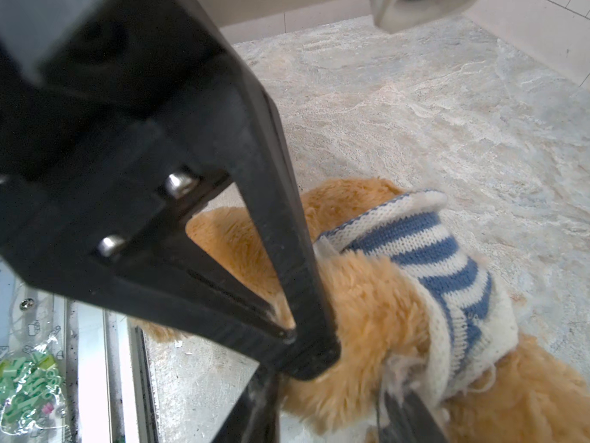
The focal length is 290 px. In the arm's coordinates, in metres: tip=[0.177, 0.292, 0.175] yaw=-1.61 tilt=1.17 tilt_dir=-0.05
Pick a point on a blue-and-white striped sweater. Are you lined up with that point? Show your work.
Blue-and-white striped sweater: at (402, 231)
Where the gripper would land if it went straight down: (318, 370)
Offset right in the image ≈ 0.037 m
Offset up in the image ≈ 0.051 m
Image right, in the arm's axes = (cos(yaw), sin(yaw)) = (cos(-1.61), sin(-1.61)) = (-0.039, -0.999)
Image up, in the arm's axes = (-sin(yaw), cos(yaw)) = (0.999, -0.039)
Move = offset right * image right + offset up * image up = 0.037 * (-0.039, -0.999) + 0.051 * (0.999, -0.039) = (0.050, -0.039) m
New position = tip + move = (0.177, 0.292) + (0.050, -0.039) = (0.227, 0.253) m
Distance to move = sqrt(0.050^2 + (-0.039)^2) = 0.063 m
Lined up (within 0.02 m)? 0.063 >= 0.02, so no
